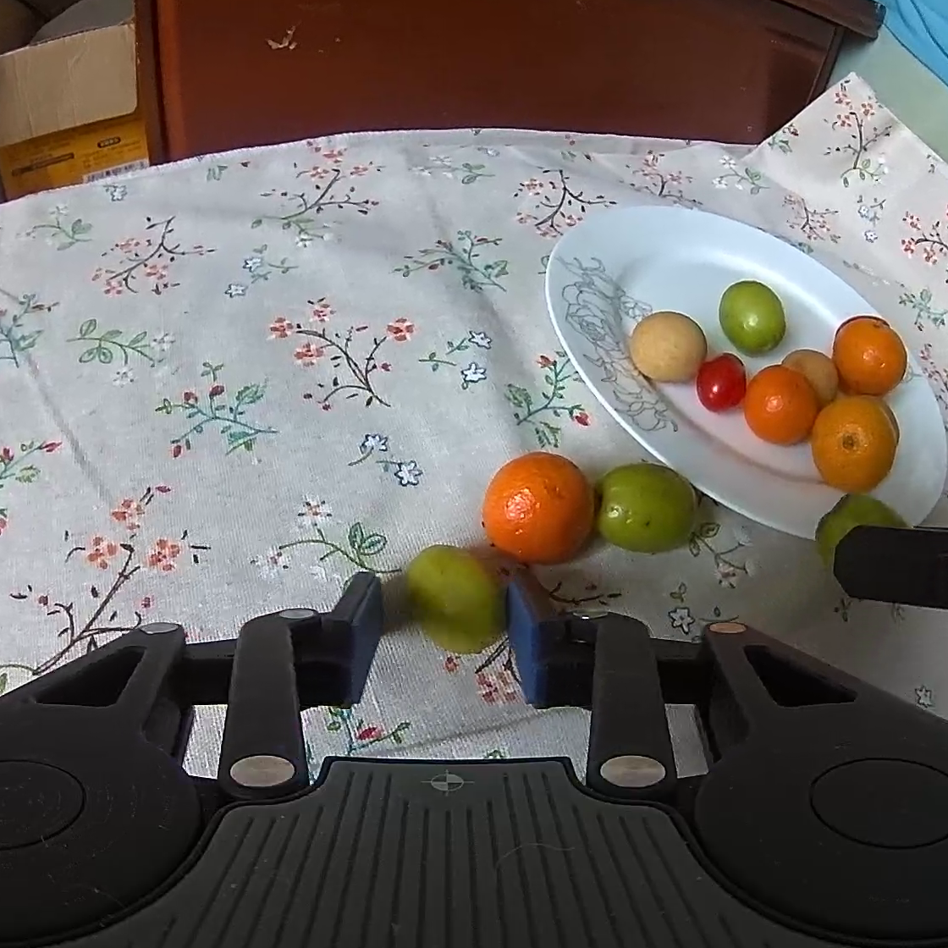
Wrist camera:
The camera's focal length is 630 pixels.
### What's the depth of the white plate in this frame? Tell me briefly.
About 280 mm from the camera.

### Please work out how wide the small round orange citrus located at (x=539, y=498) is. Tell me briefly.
Roughly 31 mm.

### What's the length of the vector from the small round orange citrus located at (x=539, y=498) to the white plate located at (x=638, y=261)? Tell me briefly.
approx 165 mm

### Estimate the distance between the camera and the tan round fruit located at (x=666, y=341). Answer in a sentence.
It's roughly 216 mm from the lens.

